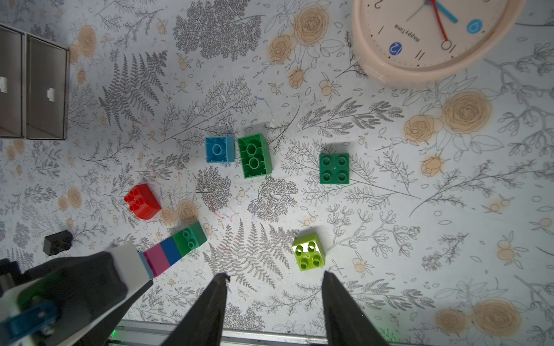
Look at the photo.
### If the gripper moves 3 in in the direction it points, is it still short of the lime brick at (308, 251), or not? (Y/N)
Y

### Operator check: the lime brick at (308, 251) left or right of TCP? Tell me briefly.
Right for the lime brick at (308, 251).

